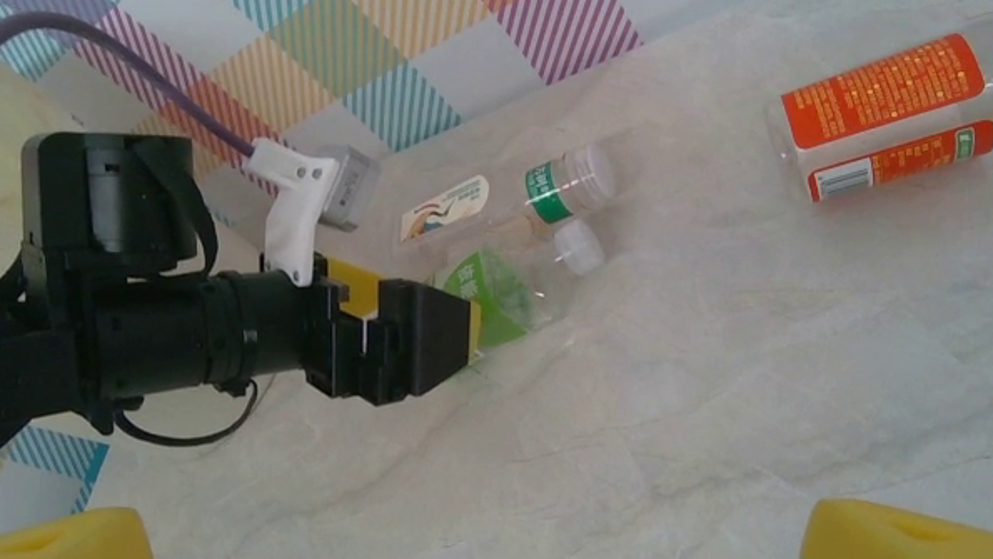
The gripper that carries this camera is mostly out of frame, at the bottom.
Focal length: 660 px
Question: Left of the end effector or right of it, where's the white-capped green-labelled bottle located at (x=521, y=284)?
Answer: right

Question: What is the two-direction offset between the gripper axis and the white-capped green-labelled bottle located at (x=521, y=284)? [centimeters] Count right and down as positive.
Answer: 3.6, 11.7

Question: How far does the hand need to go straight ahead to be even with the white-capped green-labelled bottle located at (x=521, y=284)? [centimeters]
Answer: 32.7

